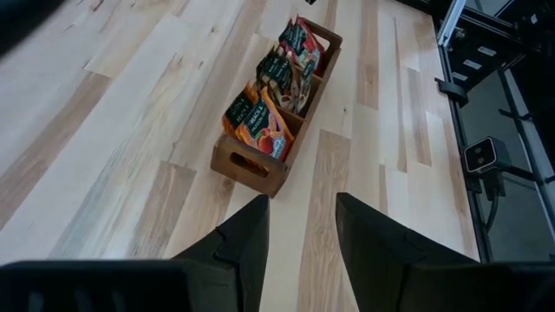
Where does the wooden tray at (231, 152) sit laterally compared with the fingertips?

left 5.7cm

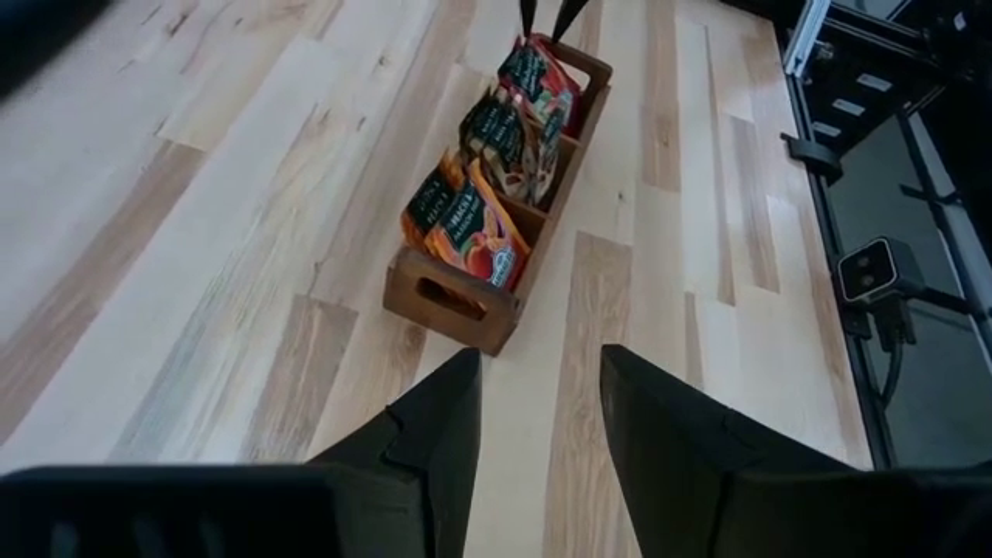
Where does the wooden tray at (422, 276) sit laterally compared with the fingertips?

left 5.3cm

